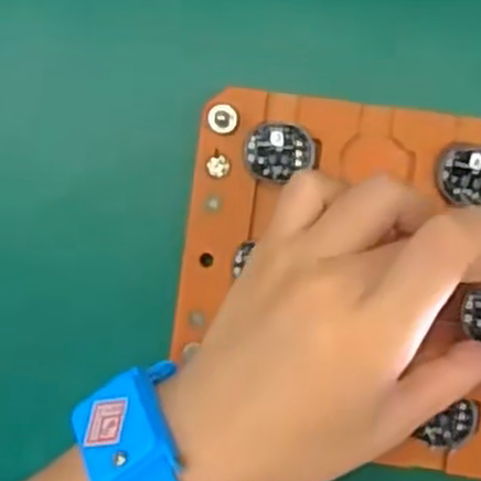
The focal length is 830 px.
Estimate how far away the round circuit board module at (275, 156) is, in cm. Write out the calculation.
Edges: (243, 153), (316, 153)
Real size ≈ 3.1 cm
Size in pixels = 316 - 243 = 73 px
Depth = focal length · real size / size in pixels = 830 · 3.1 / 73 = 35.2 cm
